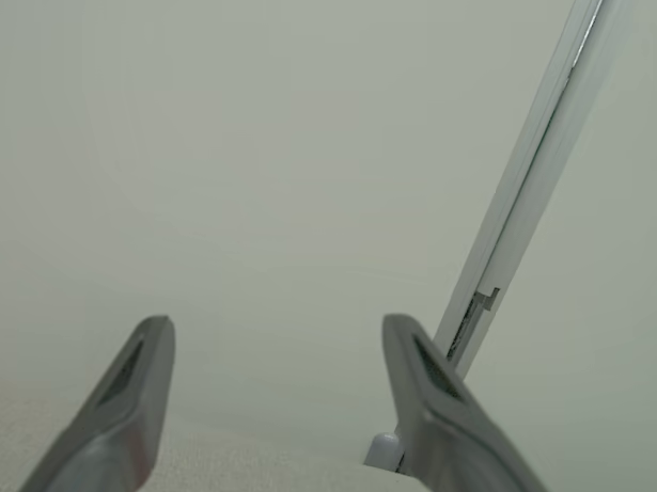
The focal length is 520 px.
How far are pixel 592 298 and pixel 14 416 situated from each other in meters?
0.703

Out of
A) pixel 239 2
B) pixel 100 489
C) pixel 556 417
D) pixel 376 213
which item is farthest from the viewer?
pixel 556 417

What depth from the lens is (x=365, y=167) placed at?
2.212 feet

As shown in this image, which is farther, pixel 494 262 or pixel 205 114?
pixel 494 262

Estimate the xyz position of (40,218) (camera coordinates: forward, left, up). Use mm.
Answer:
(647, 369, 36)

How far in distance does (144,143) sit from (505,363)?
569mm

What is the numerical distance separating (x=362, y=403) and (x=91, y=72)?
22.10 inches

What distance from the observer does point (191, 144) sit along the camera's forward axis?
0.648 meters

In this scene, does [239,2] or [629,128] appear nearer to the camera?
[239,2]

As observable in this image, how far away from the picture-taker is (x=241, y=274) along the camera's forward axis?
0.686 meters

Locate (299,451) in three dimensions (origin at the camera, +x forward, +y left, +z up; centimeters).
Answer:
(42.9, 2.4, -17.6)

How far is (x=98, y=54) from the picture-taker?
615 millimetres

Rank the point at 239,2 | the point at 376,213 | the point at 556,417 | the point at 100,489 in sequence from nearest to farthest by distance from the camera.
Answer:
the point at 100,489 < the point at 239,2 < the point at 376,213 < the point at 556,417

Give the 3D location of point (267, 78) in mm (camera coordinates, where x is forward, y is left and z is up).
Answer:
(641, 73, 199)

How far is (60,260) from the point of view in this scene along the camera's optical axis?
65.9cm

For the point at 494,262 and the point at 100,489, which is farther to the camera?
the point at 494,262

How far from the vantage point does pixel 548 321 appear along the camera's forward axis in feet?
2.411

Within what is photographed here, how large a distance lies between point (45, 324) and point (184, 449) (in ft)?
1.338

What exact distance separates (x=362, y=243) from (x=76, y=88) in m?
0.401

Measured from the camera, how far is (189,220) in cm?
66.5

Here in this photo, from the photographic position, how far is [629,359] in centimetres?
75.4

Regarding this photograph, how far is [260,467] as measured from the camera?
0.386 m

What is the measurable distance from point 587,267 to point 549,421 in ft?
0.767
